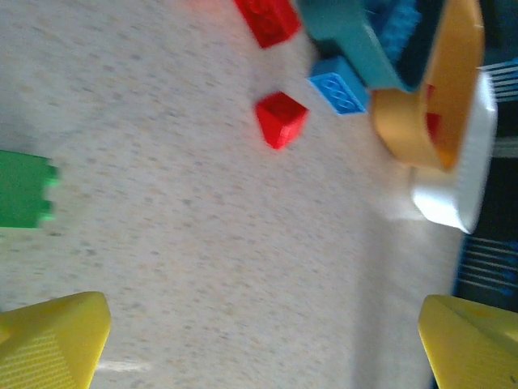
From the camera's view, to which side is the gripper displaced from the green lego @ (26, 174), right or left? Right.
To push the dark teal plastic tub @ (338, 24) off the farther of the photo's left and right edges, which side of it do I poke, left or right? Right.
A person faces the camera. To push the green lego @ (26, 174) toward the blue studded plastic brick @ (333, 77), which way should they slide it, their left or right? Left.
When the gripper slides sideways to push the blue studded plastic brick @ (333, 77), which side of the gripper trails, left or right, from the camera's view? Left.
